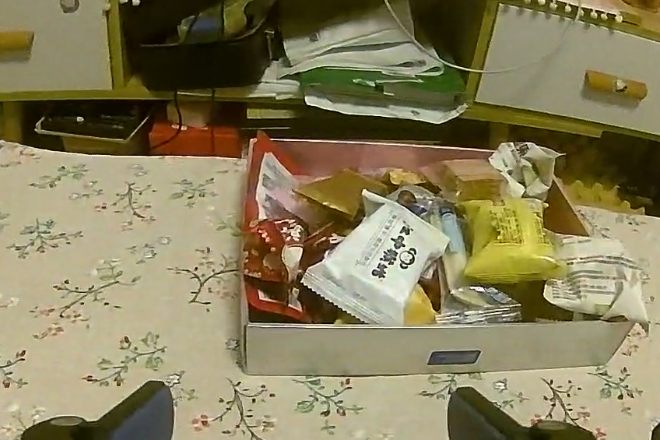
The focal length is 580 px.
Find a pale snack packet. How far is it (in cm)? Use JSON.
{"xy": [373, 271], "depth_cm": 32.2}
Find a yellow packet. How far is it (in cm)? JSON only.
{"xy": [511, 246], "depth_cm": 31.6}
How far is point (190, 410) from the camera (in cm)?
30.7
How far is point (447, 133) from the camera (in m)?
0.963
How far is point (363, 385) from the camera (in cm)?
33.8
